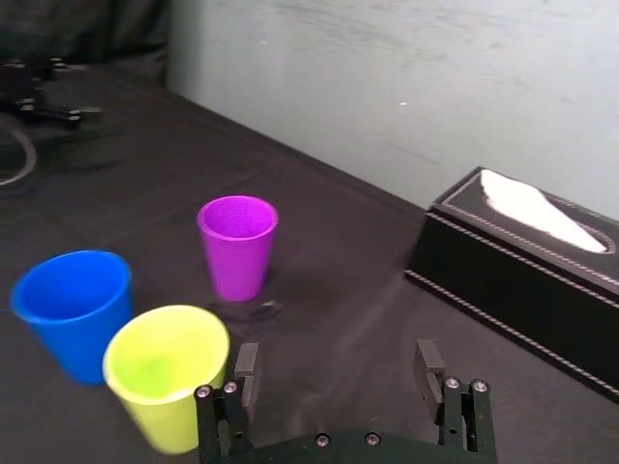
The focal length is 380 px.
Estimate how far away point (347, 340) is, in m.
0.33
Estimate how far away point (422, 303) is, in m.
0.38
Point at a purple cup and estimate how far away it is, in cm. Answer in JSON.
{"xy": [237, 226], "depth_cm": 36.1}
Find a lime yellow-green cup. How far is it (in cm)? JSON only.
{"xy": [172, 348], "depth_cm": 24.5}
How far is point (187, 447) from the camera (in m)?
0.24
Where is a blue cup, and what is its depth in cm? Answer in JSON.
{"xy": [73, 297], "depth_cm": 27.6}
